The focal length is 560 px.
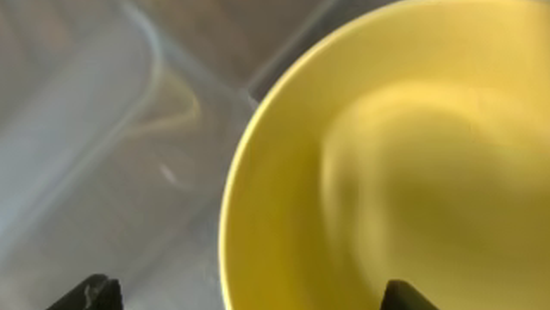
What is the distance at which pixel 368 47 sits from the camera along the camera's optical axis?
14.3 centimetres

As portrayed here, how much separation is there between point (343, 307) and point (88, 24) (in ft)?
0.43

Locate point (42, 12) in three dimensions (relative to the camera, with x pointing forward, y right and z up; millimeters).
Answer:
(202, -87, 53)

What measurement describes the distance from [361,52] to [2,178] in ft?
0.44

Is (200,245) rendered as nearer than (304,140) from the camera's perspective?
No

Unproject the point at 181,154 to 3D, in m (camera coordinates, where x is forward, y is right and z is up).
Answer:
(0.194, -0.033, 0.000)

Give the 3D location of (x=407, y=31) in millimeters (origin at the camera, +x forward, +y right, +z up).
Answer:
(141, 33, 31)

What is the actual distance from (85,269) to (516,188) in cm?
14.0

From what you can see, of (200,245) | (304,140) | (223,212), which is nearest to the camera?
(223,212)

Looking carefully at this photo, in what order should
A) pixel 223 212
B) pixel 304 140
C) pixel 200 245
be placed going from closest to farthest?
pixel 223 212 < pixel 304 140 < pixel 200 245

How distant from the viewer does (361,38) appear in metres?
0.14

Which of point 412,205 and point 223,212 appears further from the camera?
point 412,205

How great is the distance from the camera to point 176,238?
190 millimetres

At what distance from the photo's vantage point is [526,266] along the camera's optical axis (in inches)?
6.64

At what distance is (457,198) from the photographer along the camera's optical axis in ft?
0.56

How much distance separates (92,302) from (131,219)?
0.10 meters

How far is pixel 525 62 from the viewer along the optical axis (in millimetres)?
147

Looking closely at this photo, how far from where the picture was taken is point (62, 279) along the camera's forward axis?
0.625ft

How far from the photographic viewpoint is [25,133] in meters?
0.20

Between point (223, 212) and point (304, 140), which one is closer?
point (223, 212)

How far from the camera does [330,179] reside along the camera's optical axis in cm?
16.7

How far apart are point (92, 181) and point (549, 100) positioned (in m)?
0.15

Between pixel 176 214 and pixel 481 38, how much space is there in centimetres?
11.0
